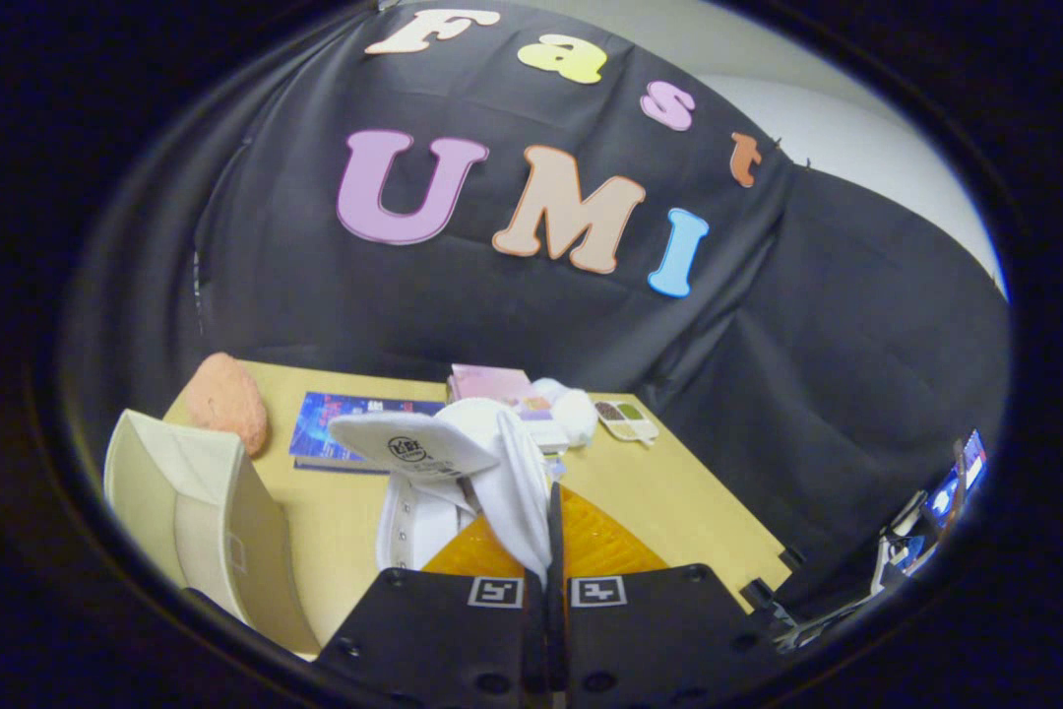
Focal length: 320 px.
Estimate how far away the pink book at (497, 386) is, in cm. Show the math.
True size ≈ 19.4 cm
Endpoints: (453, 373), (548, 403)
Apparent size = √((548 - 453)² + (403 - 373)²) = 100 px
Depth = focal length × true size / apparent size = 320 × 19.4 / 100 = 62.1 cm
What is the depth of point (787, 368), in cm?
91.7
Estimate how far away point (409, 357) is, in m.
0.766
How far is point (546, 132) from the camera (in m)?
0.568
